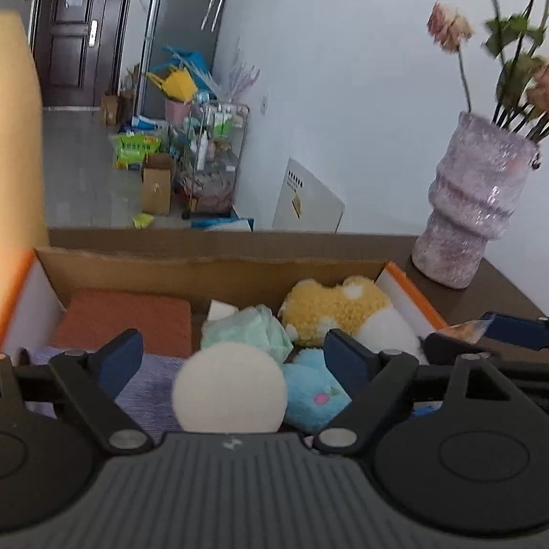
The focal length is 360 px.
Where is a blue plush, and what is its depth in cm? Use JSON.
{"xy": [318, 398], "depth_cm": 21.8}
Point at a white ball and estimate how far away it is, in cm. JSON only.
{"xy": [230, 387], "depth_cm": 17.7}
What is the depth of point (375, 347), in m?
0.259
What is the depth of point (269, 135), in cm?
158.6
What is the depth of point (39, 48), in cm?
329.3
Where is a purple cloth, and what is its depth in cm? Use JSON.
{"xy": [147, 396], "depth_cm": 19.4}
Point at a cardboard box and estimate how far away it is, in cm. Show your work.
Pixel: (158, 166)
Opposite edges: (142, 182), (171, 185)
Size in pixels = √((171 − 142)² + (185 − 182)²) = 29 px
True size ≈ 16.3 cm
Distance from the camera = focal length × true size ÷ size in pixels = 360 × 16.3 ÷ 29 = 202.3 cm
